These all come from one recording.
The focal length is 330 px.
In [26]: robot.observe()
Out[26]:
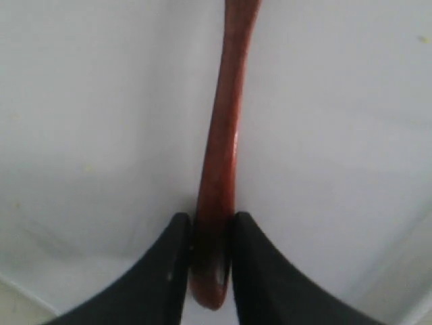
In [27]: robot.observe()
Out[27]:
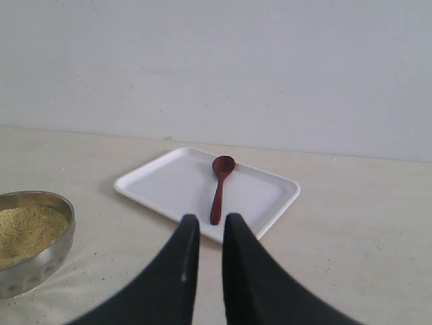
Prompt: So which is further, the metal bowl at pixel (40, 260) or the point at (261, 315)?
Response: the metal bowl at pixel (40, 260)

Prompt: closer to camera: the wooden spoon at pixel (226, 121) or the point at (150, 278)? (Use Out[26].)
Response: the point at (150, 278)

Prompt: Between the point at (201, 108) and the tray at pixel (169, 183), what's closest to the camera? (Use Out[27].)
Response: the tray at pixel (169, 183)

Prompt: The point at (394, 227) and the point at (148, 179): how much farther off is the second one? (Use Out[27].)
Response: approx. 10.4cm

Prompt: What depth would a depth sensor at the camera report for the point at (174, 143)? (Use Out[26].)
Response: approx. 11.5cm

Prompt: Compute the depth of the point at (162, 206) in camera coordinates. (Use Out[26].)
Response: approx. 11.9cm

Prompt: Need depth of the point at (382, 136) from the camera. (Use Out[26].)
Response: approx. 11.8cm

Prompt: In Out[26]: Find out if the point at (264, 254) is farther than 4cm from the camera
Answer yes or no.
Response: yes

